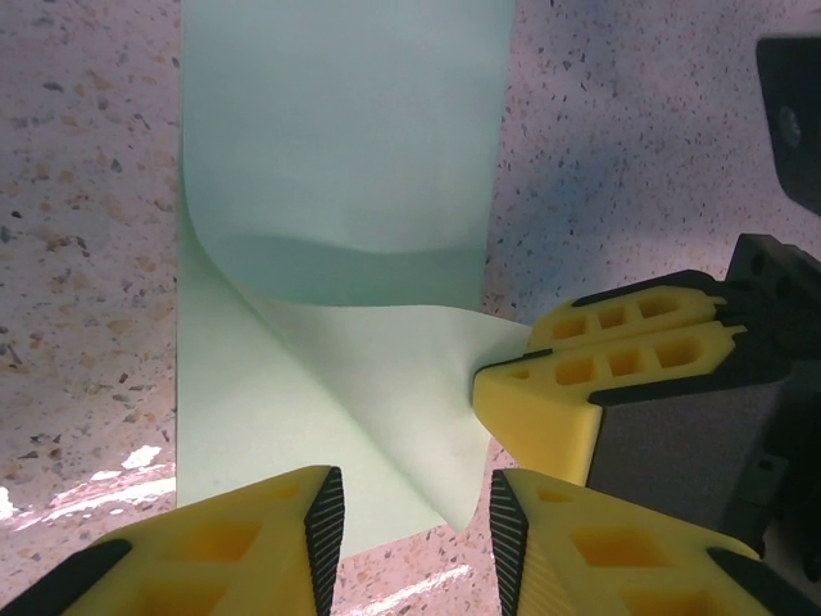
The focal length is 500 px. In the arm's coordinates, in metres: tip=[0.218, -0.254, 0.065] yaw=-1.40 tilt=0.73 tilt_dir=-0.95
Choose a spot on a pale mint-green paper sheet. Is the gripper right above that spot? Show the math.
Pale mint-green paper sheet: at (340, 121)
Where the gripper would land: (290, 404)
Gap right in the image ≈ 0.017 m
Gap up in the image ≈ 0.076 m
Image right, in the arm's axes = (cos(yaw), sin(yaw)) = (cos(-1.40), sin(-1.40)) = (0.170, -0.985)
Image up, in the arm's axes = (-sin(yaw), cos(yaw)) = (0.985, 0.170)
Move = gap right · image right + gap up · image up = 0.017 · (0.170, -0.985) + 0.076 · (0.985, 0.170) = (0.078, -0.004) m
New position = tip + move = (0.218, -0.254) + (0.078, -0.004) = (0.296, -0.258) m
Length of the move = √(0.078² + (-0.004)²) = 0.078 m
Lined up (within 0.02 m)? 0.078 ≥ 0.02, so no
